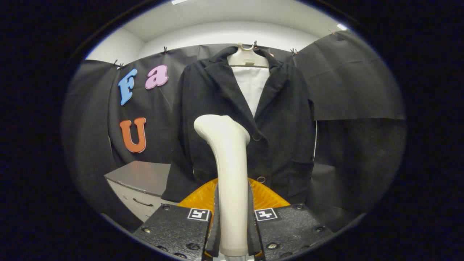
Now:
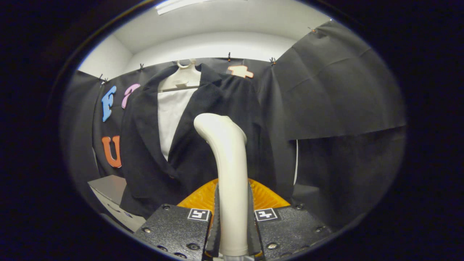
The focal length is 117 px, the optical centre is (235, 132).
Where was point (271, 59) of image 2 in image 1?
[292, 50]
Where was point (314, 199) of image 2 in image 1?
[330, 178]
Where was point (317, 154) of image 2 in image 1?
[333, 134]
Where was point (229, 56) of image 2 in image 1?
[255, 43]
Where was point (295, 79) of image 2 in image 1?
[317, 70]
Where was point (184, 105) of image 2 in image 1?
[261, 79]
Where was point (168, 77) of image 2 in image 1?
[231, 55]
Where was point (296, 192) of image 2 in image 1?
[315, 170]
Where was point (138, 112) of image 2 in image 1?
[222, 79]
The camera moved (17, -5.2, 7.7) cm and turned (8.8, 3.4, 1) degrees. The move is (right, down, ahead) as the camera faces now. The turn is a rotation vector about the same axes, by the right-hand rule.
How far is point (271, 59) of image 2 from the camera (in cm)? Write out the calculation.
In image 1: (292, 50)
Lens distortion: too large to triangulate
Estimated depth ≈ 84.1 cm
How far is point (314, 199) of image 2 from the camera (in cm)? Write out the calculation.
In image 1: (330, 178)
Lens distortion: too large to triangulate
Estimated depth ≈ 50.9 cm
